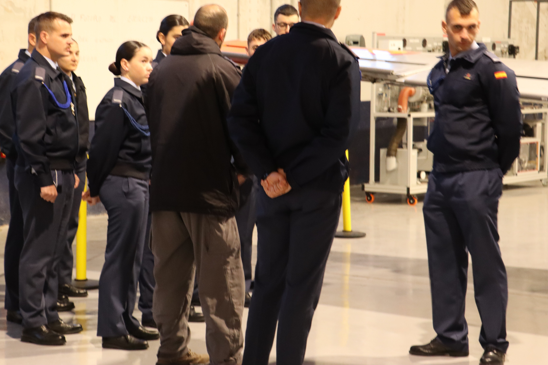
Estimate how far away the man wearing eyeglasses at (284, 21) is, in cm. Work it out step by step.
Edges: (286, 4), (286, 33)
Physical size ≈ 23.4 cm
Size in the image = 33 - 4 = 29 px
Focal length ≈ 1380 px
Distance from the camera = focal length · physical size / size in the image = 1380 · 23.4 / 29 = 1113.5 cm
